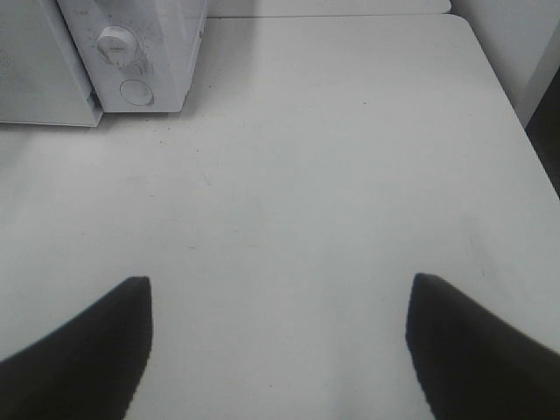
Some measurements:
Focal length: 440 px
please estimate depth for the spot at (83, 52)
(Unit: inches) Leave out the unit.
18.2
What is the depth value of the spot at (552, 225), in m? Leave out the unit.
0.424
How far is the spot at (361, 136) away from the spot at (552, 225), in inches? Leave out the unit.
8.3
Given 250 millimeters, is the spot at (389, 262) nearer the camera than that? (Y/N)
N.
